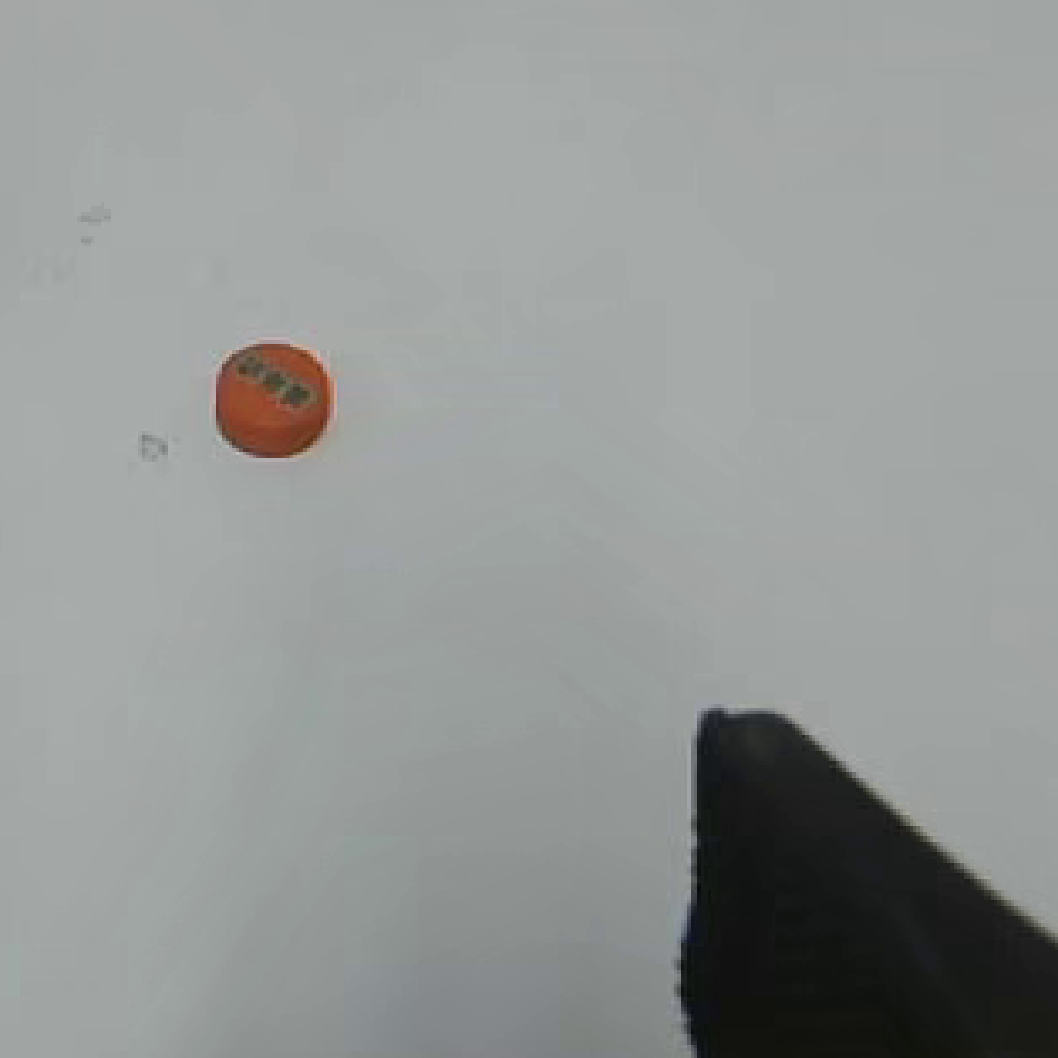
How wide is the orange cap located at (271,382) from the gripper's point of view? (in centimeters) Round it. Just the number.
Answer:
3
